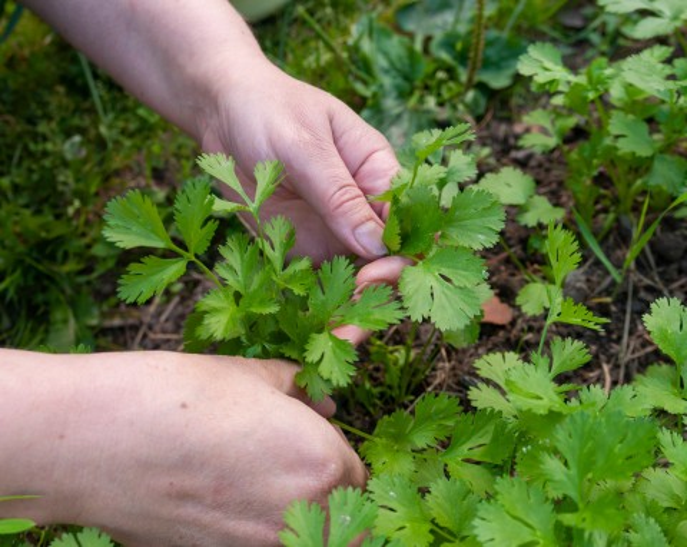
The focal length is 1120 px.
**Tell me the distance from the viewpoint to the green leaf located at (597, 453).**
49.3 cm

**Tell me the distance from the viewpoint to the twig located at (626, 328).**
70.0 cm

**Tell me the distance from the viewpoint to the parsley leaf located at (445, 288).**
56.3 cm

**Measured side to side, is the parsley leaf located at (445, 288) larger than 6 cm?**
no

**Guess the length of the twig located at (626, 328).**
7.3 cm

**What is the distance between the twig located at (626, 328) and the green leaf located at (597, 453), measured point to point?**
22.1 cm

